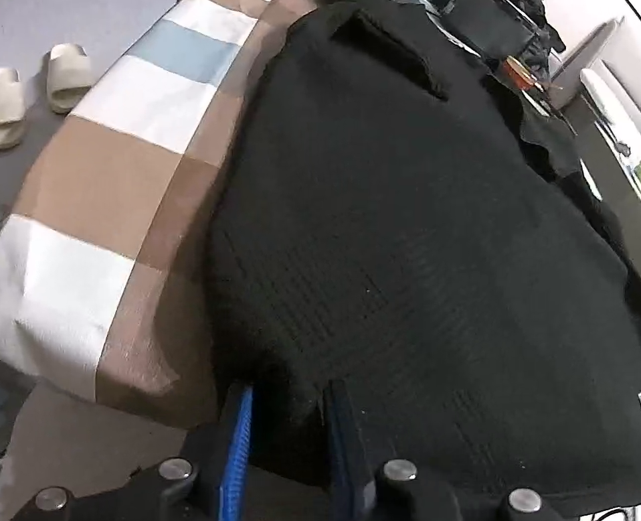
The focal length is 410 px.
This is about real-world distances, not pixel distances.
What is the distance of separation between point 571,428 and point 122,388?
288mm

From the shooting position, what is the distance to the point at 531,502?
6.4 centimetres

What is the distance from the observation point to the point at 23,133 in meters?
0.768

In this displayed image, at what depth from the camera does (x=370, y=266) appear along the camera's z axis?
21.1 cm

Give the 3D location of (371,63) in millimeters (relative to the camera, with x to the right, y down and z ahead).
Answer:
(50, -183, 354)

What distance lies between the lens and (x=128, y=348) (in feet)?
0.458

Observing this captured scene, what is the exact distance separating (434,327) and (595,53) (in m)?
3.377

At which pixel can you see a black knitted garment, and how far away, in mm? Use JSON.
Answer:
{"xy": [409, 266], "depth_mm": 228}

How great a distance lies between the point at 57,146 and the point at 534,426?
0.312m

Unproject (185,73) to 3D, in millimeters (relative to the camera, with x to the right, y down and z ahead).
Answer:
(-84, -121, 237)

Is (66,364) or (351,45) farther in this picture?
(351,45)

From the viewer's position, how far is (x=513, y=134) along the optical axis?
0.500 meters

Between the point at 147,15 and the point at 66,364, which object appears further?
the point at 147,15

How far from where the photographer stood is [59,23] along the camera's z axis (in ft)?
3.462

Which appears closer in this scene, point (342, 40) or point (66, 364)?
point (66, 364)

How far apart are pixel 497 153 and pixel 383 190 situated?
0.705ft

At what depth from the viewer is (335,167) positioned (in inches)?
9.41

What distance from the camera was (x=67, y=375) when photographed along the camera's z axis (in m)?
0.132
